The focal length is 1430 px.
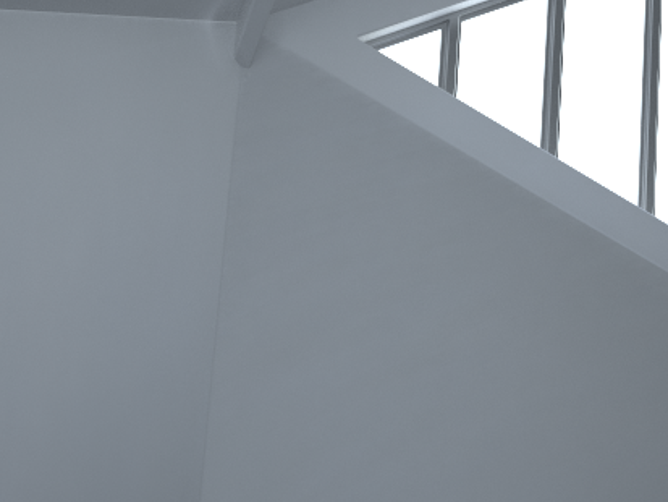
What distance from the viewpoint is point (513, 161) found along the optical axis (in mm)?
15101

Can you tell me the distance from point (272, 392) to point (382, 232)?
6.51 ft

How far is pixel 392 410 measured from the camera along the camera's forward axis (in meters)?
14.2

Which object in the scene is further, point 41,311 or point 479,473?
point 479,473

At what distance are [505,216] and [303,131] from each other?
92.1 inches

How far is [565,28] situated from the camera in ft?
53.4

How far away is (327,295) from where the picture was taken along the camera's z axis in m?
14.2

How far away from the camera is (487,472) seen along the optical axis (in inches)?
570

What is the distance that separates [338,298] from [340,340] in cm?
42

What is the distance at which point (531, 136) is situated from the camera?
52.2 ft

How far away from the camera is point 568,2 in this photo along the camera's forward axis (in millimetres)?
16330

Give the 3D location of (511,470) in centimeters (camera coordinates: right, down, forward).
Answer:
(182, 224, 1458)

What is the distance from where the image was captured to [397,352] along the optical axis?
14.3 m

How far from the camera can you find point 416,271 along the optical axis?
47.7 ft

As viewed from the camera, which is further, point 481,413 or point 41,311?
point 481,413

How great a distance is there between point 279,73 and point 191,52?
1.17 metres

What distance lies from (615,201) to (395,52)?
2.89 meters

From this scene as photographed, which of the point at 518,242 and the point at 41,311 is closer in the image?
the point at 41,311

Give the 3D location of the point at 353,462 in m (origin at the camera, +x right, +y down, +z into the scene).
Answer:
(0.20, 2.06, 14.03)

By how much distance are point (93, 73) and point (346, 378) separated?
3.97m

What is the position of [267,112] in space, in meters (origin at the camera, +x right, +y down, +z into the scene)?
(-0.65, -1.37, 14.26)
